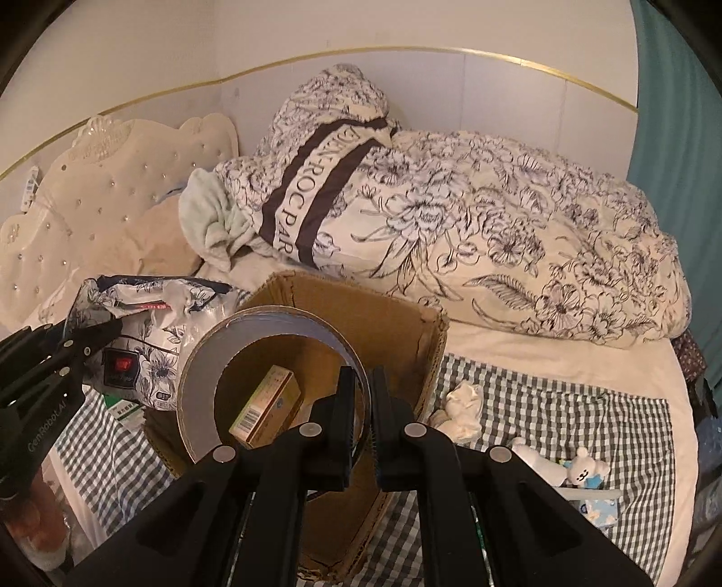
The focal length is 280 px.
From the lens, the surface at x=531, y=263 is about 16 inches away.
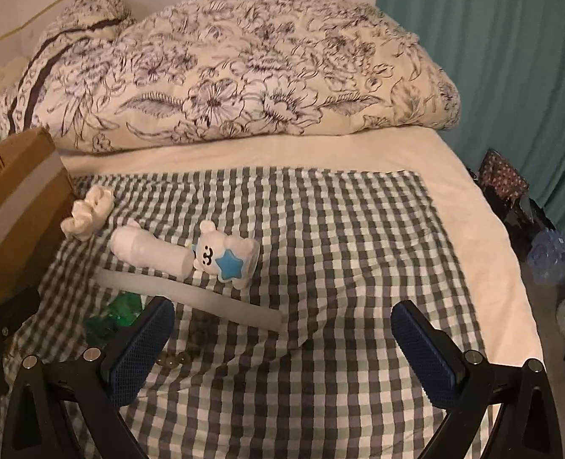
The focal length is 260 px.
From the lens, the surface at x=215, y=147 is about 17 inches away.
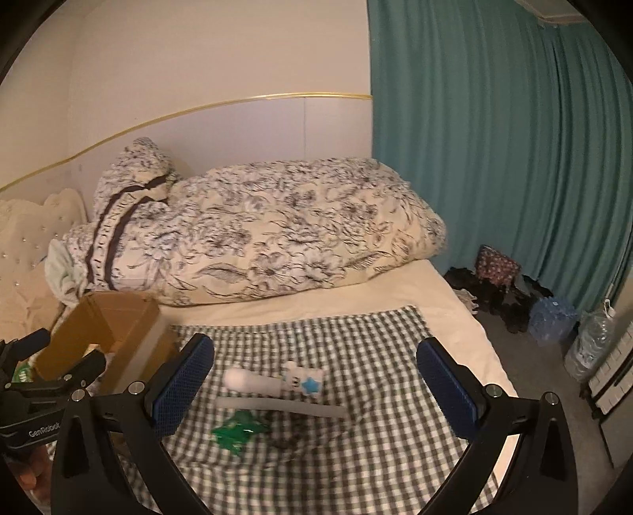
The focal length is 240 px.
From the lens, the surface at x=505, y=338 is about 44 inches away.
